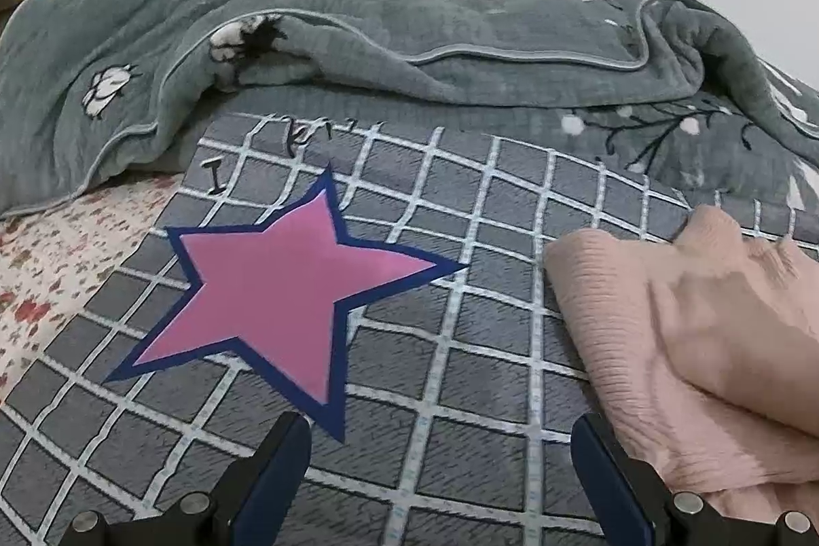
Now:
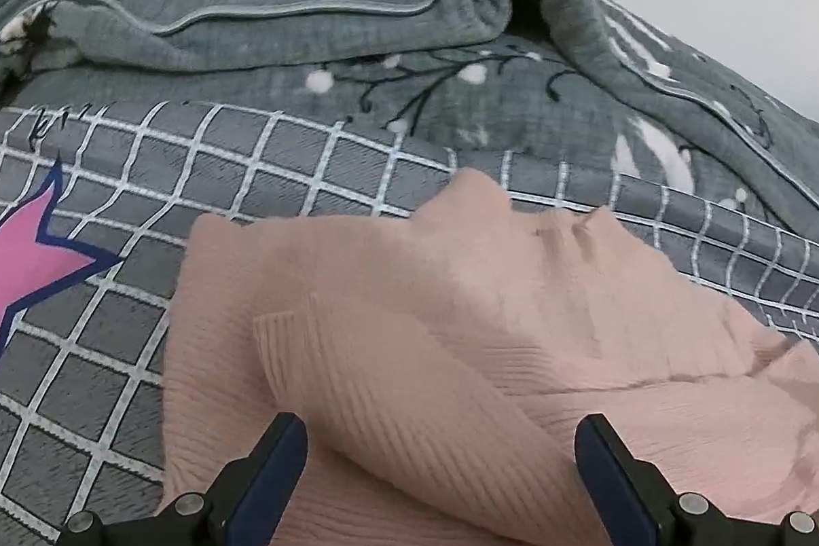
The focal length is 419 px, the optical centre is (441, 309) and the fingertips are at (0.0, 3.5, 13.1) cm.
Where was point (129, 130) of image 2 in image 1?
[416, 148]
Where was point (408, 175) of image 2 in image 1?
[659, 210]
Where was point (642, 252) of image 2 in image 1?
[818, 270]
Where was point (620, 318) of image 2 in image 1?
out of view
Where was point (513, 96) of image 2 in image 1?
[721, 145]
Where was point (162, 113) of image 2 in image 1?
[446, 137]
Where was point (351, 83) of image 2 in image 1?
[597, 128]
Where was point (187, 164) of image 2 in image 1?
[482, 187]
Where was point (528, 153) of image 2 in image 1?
[731, 192]
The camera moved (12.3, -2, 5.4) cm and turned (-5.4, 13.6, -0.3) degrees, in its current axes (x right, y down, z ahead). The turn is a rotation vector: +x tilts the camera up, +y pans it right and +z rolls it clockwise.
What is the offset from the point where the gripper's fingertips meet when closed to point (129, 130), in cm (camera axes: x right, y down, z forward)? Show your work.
Match in image 1: (416, 148)
Lens distortion: too large to triangulate
Depth ≈ 19.7 cm
Right of the camera ≈ -20.3 cm
Down from the camera ≈ -11.7 cm
Offset = (right, down, depth) − fingertips = (-20.3, -11.7, 19.7) − (0.0, 3.5, 13.1) = (-20.3, -15.2, 6.6) cm
Between the fingers? no
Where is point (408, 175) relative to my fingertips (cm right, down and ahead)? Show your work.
Match in image 1: (659, 210)
Lens distortion: too large to triangulate
Depth ≈ 26.6 cm
Right of the camera ≈ -2.2 cm
Down from the camera ≈ -8.9 cm
Offset = (right, down, depth) − fingertips = (-2.2, -8.9, 26.6) − (0.0, 3.5, 13.1) = (-2.2, -12.4, 13.5) cm
Between the fingers? no
